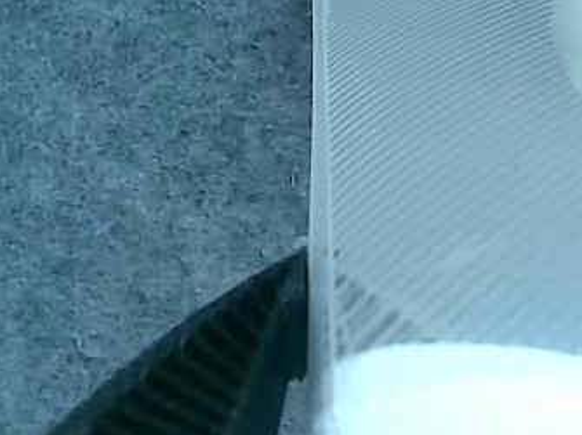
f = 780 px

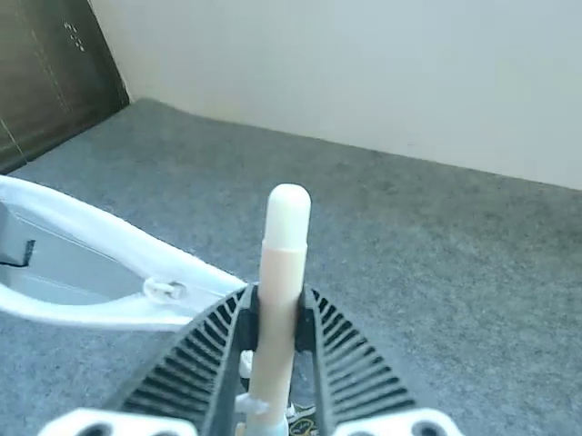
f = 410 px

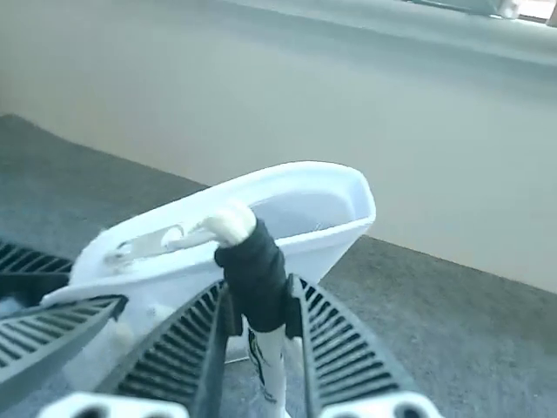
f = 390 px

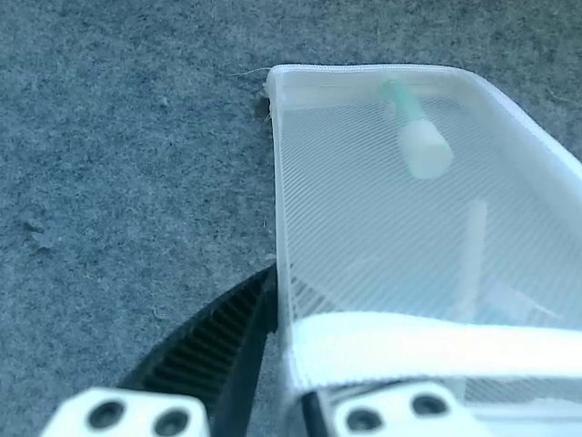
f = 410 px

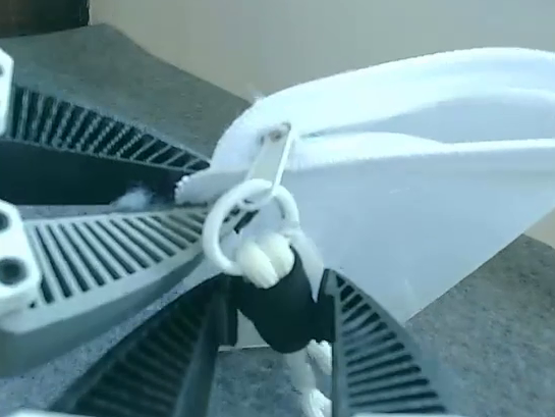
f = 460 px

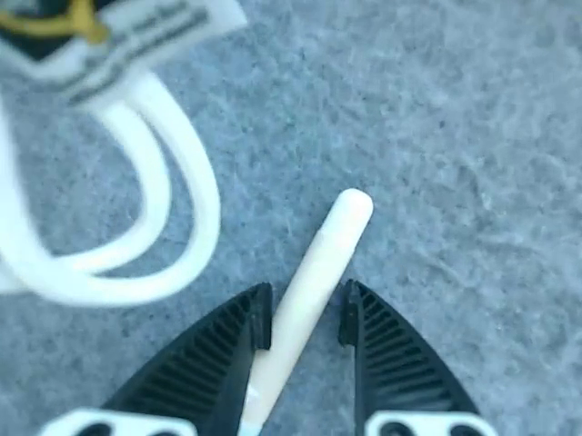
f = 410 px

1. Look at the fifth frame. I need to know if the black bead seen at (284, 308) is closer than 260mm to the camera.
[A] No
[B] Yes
[B]
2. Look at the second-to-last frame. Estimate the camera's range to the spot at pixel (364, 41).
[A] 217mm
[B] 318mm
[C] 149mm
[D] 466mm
[D]
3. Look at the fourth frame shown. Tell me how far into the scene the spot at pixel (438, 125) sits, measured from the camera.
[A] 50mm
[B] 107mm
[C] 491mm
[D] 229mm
[D]
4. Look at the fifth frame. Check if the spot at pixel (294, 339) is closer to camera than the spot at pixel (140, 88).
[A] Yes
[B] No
[A]
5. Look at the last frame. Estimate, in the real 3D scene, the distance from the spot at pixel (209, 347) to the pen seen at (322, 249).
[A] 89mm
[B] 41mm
[B]
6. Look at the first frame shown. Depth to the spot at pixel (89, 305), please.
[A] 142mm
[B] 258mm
[B]
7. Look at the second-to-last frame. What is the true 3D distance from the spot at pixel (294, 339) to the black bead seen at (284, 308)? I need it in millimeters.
14mm
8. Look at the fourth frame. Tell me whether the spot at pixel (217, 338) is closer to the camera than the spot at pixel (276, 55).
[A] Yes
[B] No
[A]
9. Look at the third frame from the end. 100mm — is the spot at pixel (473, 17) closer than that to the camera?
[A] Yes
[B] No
[B]
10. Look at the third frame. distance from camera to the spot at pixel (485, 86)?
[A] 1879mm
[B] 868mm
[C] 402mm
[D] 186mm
[C]
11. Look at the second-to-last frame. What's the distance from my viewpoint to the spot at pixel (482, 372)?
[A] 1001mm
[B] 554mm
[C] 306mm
[C]
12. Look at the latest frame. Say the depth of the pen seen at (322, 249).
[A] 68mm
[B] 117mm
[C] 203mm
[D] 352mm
[B]
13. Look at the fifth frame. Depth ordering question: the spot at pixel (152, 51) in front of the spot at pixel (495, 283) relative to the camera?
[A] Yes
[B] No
[B]
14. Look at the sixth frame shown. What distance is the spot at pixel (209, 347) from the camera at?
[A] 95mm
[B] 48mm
[A]
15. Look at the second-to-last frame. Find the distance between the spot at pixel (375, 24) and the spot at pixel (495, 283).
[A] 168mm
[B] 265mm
[B]
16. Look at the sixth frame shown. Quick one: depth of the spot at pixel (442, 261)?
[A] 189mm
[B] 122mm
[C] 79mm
[B]
